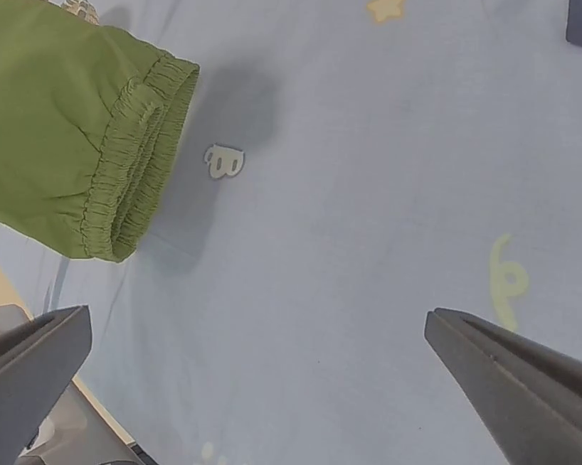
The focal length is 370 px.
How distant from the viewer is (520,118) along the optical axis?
0.207 meters

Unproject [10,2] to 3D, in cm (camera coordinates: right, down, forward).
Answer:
(-24.8, -18.9, 22.4)

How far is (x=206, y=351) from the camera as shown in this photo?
298 millimetres

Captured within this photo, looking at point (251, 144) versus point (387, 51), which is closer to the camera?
point (387, 51)

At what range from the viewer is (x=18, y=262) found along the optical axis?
0.518m

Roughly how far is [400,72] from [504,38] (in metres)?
0.080

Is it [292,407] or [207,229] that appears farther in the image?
[207,229]

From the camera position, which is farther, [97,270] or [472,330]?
[97,270]

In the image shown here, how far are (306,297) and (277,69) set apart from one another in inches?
8.07

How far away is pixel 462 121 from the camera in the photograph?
8.95 inches

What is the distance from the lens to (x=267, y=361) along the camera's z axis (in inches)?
10.59

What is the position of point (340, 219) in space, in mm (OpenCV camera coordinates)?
(35, -9, 262)

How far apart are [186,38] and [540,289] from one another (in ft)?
1.465

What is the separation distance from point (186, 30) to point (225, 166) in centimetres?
23.2

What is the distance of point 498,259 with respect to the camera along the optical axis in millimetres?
205

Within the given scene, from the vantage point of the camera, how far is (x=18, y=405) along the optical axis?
62mm

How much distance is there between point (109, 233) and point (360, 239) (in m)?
0.197

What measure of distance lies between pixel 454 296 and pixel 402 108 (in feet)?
0.433

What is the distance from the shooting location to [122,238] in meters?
0.309

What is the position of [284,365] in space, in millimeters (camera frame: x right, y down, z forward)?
(-3, 94, 262)

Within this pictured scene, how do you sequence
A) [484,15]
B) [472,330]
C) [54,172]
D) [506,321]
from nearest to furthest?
[472,330]
[506,321]
[484,15]
[54,172]

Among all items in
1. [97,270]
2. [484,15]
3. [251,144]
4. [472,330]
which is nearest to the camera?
[472,330]

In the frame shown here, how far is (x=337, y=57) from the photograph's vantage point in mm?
287
